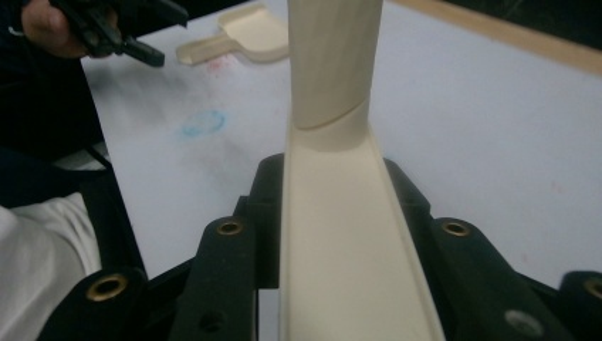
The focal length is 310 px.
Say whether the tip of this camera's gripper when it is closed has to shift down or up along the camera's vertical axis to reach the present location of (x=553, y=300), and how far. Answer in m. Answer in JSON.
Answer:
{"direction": "down", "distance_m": 0.018}

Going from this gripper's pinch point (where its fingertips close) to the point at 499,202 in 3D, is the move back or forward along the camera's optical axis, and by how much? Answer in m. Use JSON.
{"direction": "forward", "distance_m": 0.138}

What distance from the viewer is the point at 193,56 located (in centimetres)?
43.9

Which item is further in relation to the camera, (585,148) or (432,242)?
(585,148)

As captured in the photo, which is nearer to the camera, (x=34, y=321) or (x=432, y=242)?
(x=432, y=242)

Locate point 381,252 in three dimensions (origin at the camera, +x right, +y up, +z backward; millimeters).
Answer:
(19, -19, -72)

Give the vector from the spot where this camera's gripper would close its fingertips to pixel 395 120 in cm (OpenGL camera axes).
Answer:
(9.3, 6.3, -21.5)

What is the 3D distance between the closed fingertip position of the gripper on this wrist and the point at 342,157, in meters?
0.022

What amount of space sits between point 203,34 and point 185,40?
3.1 centimetres

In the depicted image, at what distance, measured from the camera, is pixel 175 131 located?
351mm

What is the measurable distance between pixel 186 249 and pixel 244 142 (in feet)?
0.413

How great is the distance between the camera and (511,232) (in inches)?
9.14

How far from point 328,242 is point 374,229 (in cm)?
1.2

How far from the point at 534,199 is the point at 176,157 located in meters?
0.330

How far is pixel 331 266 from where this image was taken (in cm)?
7.0

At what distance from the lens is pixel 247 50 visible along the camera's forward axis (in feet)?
1.401

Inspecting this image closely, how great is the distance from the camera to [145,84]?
0.425 meters

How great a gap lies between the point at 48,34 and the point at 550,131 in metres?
0.523

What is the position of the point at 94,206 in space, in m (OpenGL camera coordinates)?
(-0.234, -0.040, -0.349)

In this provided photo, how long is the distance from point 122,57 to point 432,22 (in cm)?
48.5

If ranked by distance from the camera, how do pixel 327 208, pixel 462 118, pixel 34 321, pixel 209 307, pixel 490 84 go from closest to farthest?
1. pixel 209 307
2. pixel 327 208
3. pixel 34 321
4. pixel 462 118
5. pixel 490 84

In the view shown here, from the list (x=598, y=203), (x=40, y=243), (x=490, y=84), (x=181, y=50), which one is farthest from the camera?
(x=181, y=50)

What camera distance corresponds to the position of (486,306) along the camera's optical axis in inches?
2.01

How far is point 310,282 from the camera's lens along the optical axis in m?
0.068

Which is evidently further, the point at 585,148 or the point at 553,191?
the point at 585,148

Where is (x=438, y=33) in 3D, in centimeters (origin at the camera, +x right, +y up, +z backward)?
(20.0, 20.0, -44.3)

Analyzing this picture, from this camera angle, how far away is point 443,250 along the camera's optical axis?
6.5 centimetres
